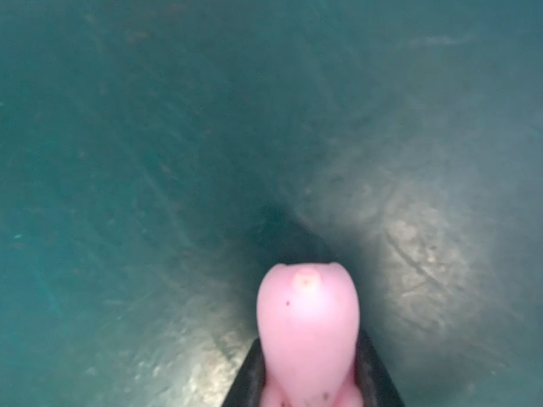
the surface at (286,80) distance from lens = 8.8 centimeters
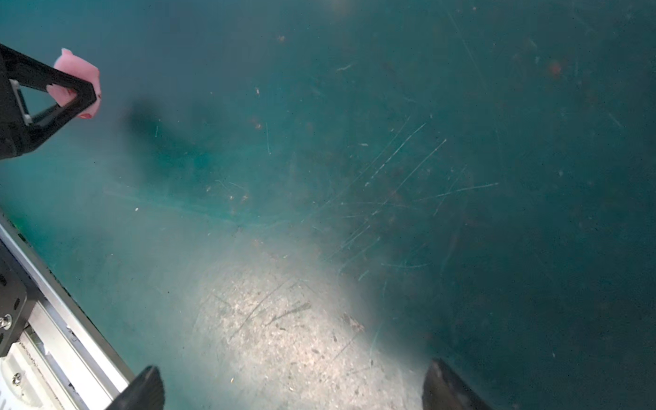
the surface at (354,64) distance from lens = 21.3 centimeters
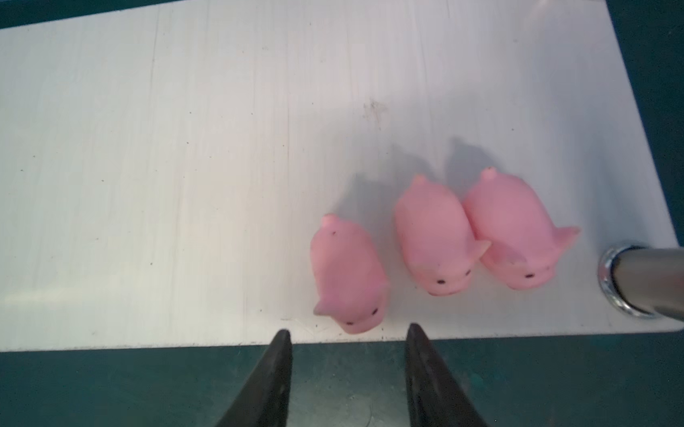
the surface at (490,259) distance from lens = 11.6 centimeters
